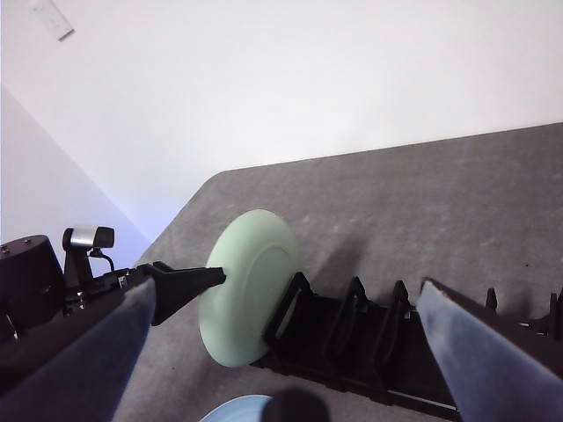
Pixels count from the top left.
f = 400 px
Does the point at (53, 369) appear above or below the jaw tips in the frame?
below
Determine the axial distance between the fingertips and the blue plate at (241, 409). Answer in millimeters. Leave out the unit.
251
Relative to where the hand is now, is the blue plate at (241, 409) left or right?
left
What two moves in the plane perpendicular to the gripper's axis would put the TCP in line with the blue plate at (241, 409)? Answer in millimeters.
left 57, down 332
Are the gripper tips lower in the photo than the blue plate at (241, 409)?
no
